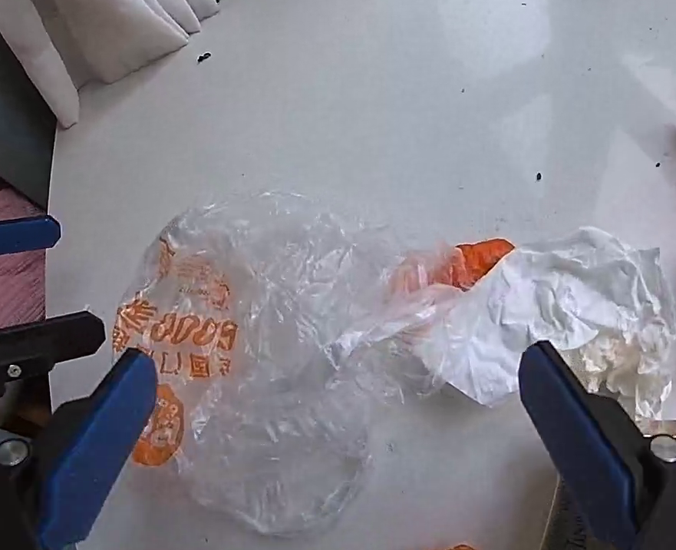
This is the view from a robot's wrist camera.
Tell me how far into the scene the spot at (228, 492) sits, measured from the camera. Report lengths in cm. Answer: ~20.5 cm.
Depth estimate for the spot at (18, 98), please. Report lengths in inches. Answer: ~16.0 in.
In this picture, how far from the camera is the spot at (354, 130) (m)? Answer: ~0.260 m.
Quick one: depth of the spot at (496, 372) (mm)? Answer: ~157 mm.
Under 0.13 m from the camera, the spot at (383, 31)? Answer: No.
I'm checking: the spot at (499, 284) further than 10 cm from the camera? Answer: Yes.
